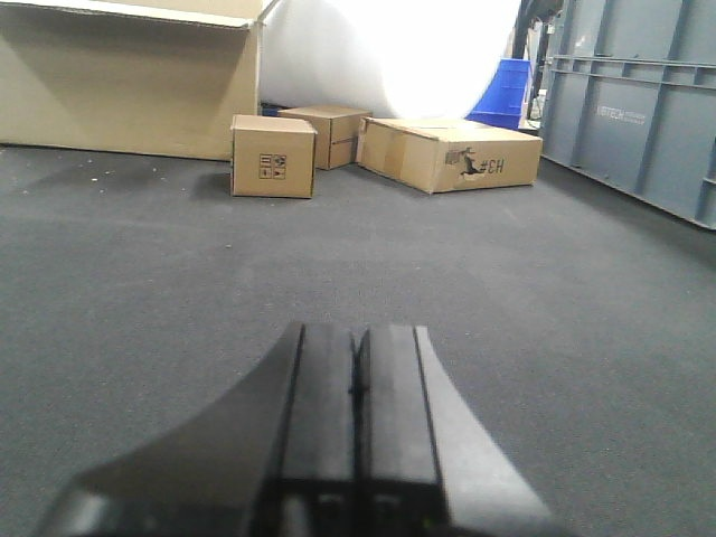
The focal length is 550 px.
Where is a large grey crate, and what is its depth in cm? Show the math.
Pixel: (630, 123)
Edges: (627, 193), (636, 61)
Span in the image = √((636 − 627)² + (193 − 61)²) = 132 px
Physical span ≈ 22.1 cm
Depth = focal length × physical span ÷ span in the image = 550 × 22.1 ÷ 132 = 92.1 cm
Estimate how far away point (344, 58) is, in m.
1.032
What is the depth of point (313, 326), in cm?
11.4
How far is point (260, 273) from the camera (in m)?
0.529
